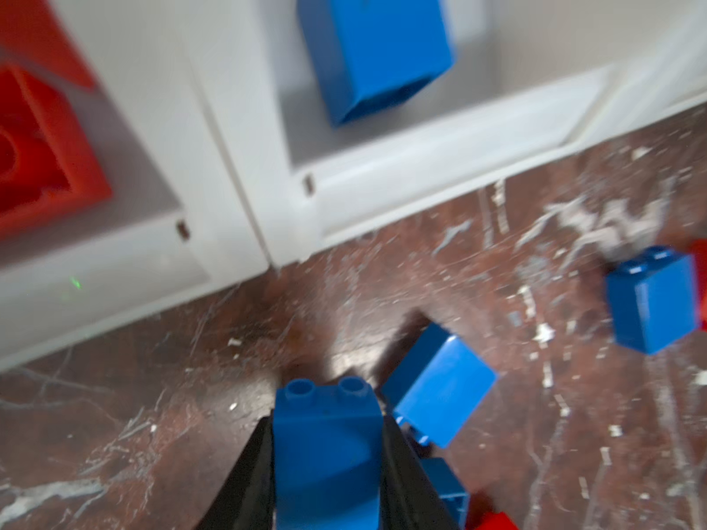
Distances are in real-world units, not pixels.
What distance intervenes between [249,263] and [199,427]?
8.1 centimetres

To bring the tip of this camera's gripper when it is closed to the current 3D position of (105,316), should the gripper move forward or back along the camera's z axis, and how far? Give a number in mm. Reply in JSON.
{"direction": "back", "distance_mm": 23}

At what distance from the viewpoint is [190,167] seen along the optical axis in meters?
0.048

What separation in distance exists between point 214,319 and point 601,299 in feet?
0.620

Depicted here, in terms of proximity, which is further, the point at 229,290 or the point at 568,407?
the point at 568,407

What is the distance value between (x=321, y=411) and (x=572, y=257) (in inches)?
5.60

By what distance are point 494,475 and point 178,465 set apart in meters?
0.155

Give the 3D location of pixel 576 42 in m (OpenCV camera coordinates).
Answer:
(0.069, -0.065, 0.099)

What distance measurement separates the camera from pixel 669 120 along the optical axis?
0.526ft

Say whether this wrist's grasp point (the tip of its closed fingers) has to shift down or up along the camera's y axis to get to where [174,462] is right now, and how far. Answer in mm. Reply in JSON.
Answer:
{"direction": "down", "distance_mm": 25}

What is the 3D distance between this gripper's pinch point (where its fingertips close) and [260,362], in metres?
0.040

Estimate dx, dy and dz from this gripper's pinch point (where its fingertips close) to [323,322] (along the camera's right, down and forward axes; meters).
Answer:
(-0.005, -0.028, 0.029)

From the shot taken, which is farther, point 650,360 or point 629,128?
point 650,360

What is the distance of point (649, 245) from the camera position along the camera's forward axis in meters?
0.169

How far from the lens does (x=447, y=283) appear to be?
0.138 m

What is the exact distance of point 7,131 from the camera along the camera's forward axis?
67mm

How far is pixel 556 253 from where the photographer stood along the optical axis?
0.153 metres

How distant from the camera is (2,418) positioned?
0.095 meters

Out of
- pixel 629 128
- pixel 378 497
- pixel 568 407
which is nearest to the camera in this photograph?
pixel 378 497

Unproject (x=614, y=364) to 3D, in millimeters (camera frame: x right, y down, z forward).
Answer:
(141, 51, 175)

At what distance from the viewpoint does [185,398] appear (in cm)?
11.2

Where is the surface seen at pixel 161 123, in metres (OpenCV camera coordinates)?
(-0.028, -0.019, 0.040)

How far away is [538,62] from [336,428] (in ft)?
0.439

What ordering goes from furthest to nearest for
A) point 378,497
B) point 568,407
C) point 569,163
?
point 568,407 > point 569,163 > point 378,497

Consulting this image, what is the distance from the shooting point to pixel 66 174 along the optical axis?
6.9 cm

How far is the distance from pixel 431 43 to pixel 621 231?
14.4cm
